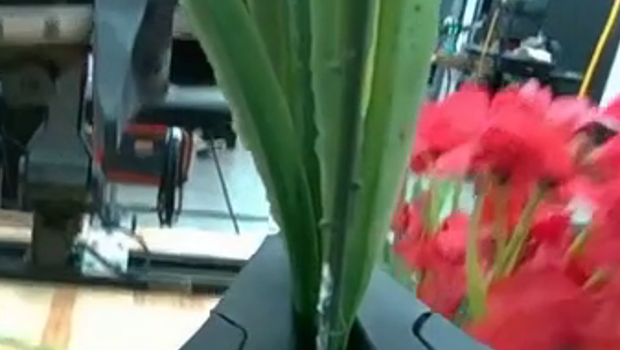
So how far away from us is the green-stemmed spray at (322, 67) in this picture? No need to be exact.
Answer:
~8 centimetres
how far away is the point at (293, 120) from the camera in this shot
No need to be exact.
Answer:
~8 centimetres
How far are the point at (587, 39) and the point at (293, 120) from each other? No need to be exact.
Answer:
~447 centimetres
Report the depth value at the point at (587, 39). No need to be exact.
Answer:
~408 centimetres
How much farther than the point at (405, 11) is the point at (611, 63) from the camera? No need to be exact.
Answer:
~394 centimetres
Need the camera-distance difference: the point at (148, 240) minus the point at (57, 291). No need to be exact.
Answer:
~13 centimetres
